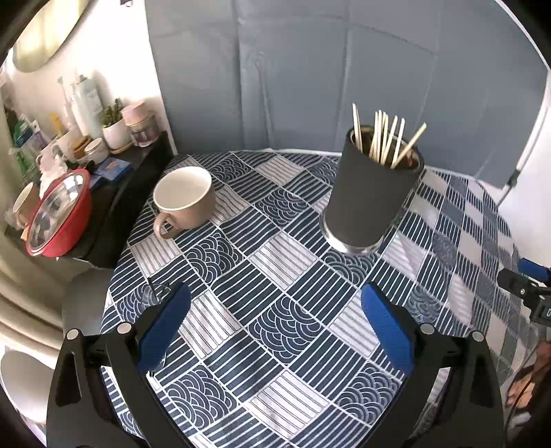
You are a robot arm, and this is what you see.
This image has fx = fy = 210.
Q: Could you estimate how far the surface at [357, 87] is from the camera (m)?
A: 0.335 meters.
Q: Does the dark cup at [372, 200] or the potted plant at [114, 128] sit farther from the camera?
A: The potted plant.
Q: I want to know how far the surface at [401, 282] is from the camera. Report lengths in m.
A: 0.283 meters.
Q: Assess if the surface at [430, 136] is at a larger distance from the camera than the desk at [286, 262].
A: Yes.
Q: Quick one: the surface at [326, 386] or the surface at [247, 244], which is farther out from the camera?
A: The surface at [247, 244].
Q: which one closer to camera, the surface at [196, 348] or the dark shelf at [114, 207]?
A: The surface at [196, 348].
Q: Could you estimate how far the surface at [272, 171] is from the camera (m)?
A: 0.433 meters.
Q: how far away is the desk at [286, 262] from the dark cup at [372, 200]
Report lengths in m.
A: 0.150 meters.
